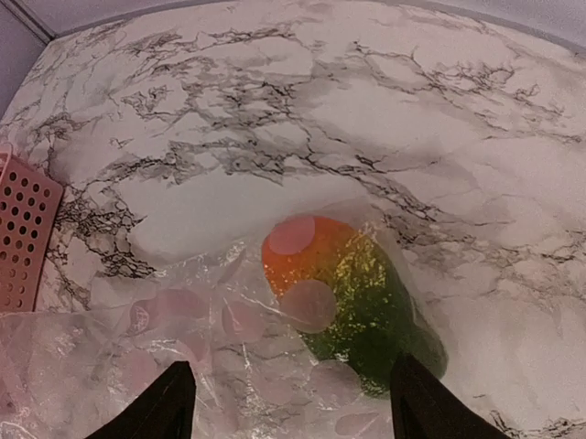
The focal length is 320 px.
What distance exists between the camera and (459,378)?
157 mm

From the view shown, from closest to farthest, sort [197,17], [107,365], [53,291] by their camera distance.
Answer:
1. [107,365]
2. [53,291]
3. [197,17]

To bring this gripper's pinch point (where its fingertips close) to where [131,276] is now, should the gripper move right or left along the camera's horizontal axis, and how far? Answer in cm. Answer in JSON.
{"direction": "left", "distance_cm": 12.9}

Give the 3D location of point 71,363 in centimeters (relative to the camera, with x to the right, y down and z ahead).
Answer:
(-19.8, 13.6, 22.4)

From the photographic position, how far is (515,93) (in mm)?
201

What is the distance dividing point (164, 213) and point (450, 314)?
8.76 inches

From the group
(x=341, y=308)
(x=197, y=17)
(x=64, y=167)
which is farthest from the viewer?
(x=197, y=17)

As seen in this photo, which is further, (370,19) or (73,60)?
(73,60)

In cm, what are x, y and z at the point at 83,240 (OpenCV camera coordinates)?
(-19.4, 2.2, 26.0)

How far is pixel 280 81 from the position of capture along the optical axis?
10.10 inches

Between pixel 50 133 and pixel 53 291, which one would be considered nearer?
pixel 53 291

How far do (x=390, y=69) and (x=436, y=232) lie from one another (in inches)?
5.60

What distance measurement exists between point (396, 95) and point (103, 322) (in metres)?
0.30

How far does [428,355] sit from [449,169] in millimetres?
128

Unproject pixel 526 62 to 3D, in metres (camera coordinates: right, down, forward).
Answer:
(0.221, -0.142, 0.206)

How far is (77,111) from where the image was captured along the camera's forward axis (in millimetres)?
331

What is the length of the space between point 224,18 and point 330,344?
1.141 feet

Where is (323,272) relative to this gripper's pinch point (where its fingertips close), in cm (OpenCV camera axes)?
(1.5, -2.5, 5.2)

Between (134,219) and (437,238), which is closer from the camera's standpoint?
(437,238)

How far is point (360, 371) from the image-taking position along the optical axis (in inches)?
5.08

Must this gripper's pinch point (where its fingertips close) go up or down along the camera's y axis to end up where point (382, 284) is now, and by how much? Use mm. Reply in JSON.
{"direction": "up", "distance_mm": 19}

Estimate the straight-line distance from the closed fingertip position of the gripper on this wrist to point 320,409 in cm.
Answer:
10.6

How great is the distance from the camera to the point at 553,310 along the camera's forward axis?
0.15 m

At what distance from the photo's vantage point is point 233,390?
18.8 centimetres

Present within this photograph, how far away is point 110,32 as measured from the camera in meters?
0.38

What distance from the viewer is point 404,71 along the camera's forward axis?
23.1cm

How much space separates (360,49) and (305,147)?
0.11 m
